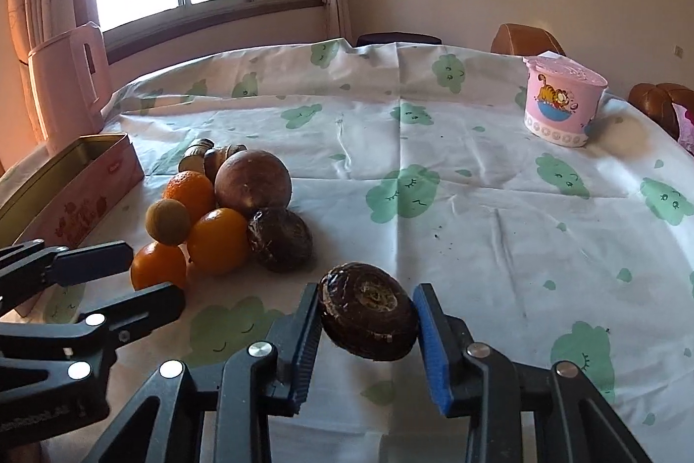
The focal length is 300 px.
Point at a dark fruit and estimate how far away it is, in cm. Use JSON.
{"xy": [369, 311], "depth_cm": 9.9}
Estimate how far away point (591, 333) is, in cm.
11.9
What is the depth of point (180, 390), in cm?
5.6
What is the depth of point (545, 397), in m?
0.059
